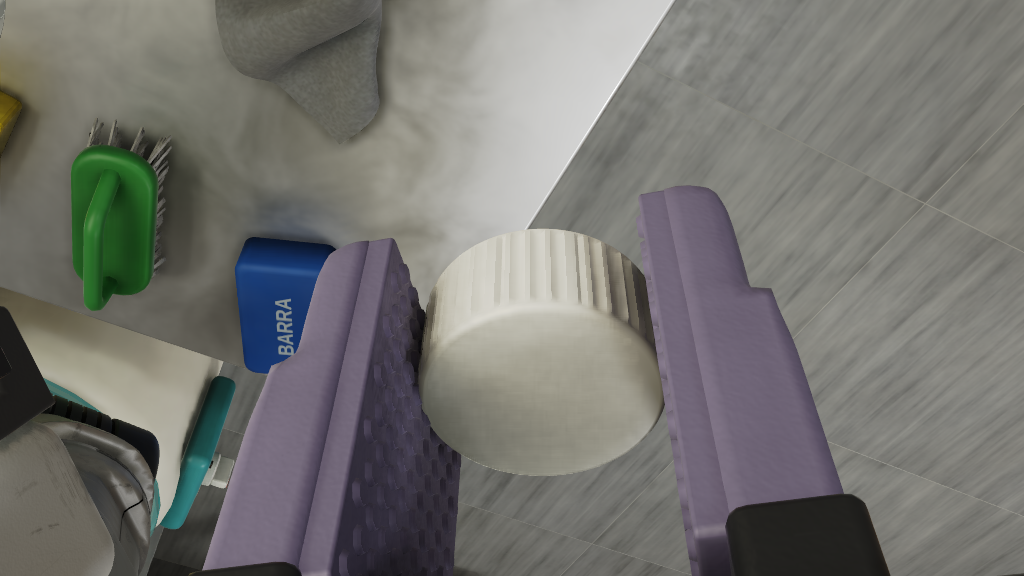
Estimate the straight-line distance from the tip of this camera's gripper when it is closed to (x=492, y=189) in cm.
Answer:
44.7

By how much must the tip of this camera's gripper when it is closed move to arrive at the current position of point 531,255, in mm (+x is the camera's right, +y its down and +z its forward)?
(-2, -8, -15)

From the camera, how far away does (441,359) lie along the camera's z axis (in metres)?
0.114

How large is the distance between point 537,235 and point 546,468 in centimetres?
3.3

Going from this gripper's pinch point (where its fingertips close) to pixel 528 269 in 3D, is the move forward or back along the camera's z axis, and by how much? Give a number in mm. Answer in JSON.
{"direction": "back", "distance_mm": 18}

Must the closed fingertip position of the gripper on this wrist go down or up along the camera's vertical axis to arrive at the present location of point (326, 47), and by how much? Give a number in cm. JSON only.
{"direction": "up", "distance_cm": 13.7}

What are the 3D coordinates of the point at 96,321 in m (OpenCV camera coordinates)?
(-0.374, 0.030, 0.817)

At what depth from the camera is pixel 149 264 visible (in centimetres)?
57.5

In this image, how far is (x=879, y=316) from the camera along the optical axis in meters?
1.813

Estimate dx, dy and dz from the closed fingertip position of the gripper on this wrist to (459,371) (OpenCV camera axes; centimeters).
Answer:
(-1.1, 0.6, -1.6)

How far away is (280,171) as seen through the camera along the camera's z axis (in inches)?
22.29

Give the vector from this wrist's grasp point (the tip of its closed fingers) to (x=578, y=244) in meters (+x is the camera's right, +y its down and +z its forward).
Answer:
(0.004, -0.010, -0.012)

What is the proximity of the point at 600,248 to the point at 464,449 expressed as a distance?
0.034 metres

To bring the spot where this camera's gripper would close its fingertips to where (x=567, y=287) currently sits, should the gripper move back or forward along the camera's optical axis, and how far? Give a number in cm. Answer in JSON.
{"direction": "back", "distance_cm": 2.0}

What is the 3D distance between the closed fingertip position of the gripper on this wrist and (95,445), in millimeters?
302

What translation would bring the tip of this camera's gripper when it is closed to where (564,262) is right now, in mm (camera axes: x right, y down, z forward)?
(2, -8, -16)

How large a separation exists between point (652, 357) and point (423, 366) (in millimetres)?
29

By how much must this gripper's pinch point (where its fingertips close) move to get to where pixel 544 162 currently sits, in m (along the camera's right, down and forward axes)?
(0.016, -0.082, 0.428)

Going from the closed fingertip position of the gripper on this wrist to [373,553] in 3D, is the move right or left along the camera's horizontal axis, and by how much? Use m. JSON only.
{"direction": "left", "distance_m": 0.018}

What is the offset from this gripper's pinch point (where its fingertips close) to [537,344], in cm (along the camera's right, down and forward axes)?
(-0.1, 0.3, -1.9)
